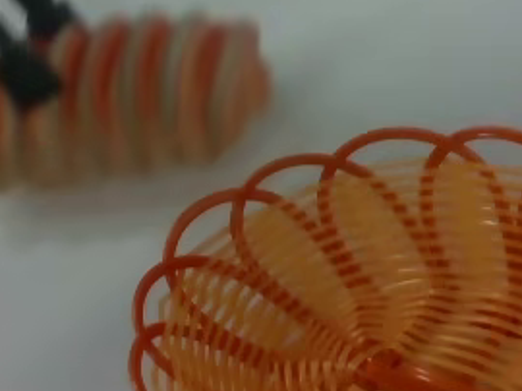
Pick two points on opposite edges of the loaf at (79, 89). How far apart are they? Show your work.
Physical size ≈ 7.5 cm
Opposite edges: (68, 28), (97, 182)
Size in the image = √((97 − 68)² + (182 − 28)²) = 157 px
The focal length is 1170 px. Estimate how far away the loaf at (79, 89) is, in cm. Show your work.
Distance = focal length × physical size ÷ size in the image = 1170 × 7.5 ÷ 157 = 55.9 cm
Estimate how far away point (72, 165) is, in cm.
53.9
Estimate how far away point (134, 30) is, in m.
0.53
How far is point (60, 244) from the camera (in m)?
0.55
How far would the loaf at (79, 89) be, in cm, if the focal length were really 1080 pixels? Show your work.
Distance = focal length × physical size ÷ size in the image = 1080 × 7.5 ÷ 157 = 51.6 cm
